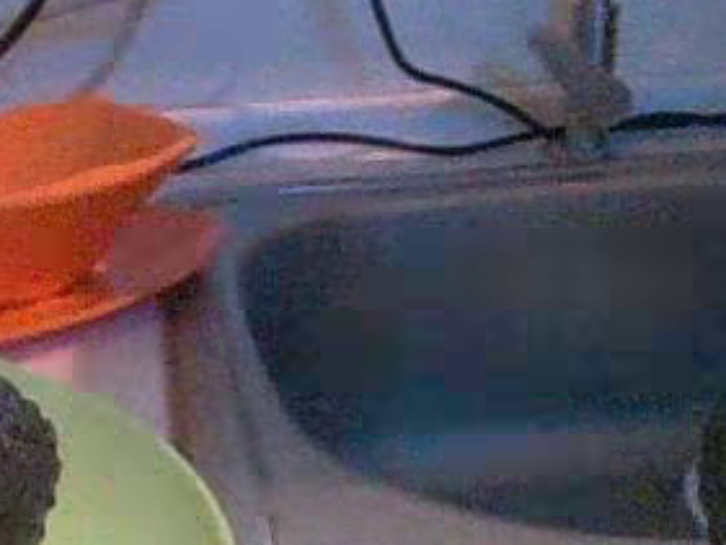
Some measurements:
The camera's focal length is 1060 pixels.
Point (337, 530) appears at a camera distance of two hundred sixty-five millimetres.
Measured in 3D, the distance from point (430, 435) to point (337, 530) is three hundred forty-two millimetres.
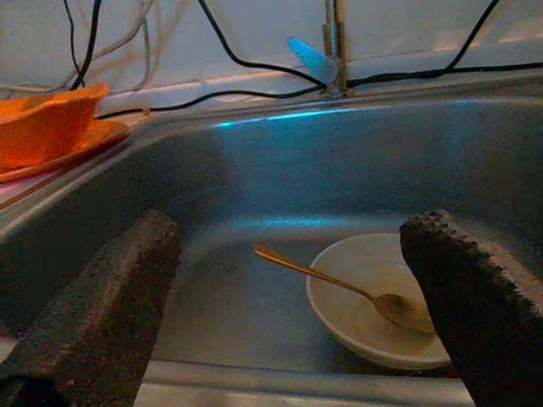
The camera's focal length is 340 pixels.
The gold spoon at pixel (322, 275) appears at a camera distance of three hundred twenty-one millimetres.
Measured in 3D, the distance from the gold spoon at pixel (322, 275) to the white bowl at pixel (346, 309) is thirty-eight millimetres.
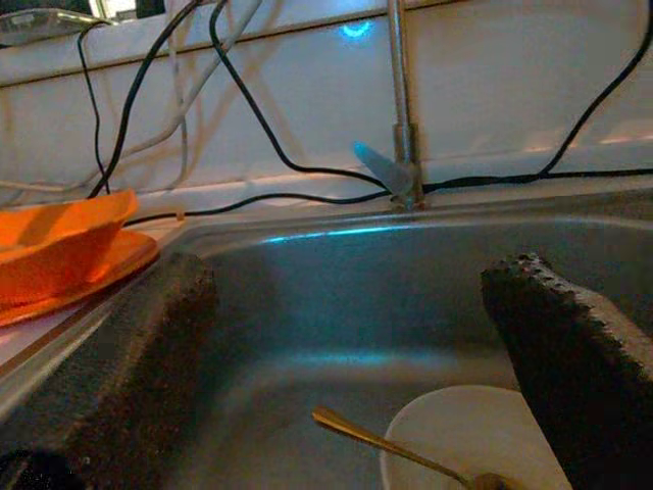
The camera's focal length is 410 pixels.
The sink at pixel (338, 306) appears at a camera distance of four hundred thirty-eight millimetres.
Measured in 3D, the distance from the sink at pixel (338, 306) to the gold spoon at pixel (383, 441) is one hundred fifty-five millimetres.
